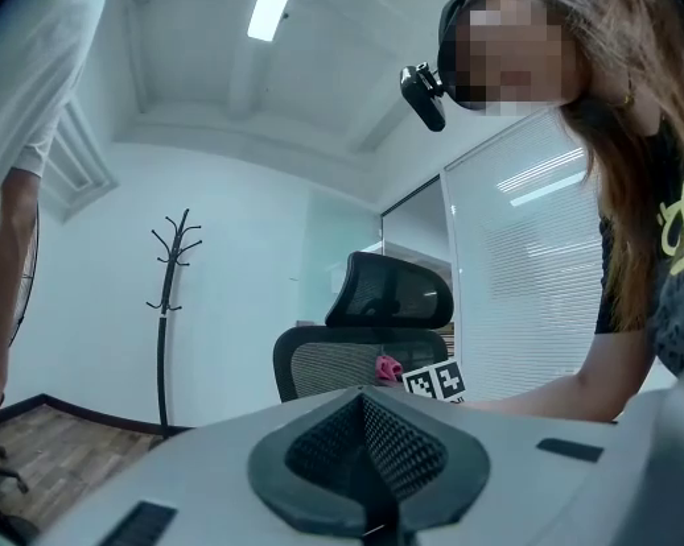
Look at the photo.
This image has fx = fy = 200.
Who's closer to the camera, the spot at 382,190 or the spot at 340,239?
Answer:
The spot at 340,239, it seems.
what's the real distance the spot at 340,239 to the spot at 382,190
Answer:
It's about 0.89 meters.
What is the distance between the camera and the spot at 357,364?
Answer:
About 0.45 meters from the camera.
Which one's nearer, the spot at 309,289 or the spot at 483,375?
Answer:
The spot at 483,375, I think.
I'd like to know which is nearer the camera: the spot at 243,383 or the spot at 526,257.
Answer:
Closer: the spot at 526,257
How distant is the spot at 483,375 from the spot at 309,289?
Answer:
Somewhere around 1.47 meters.
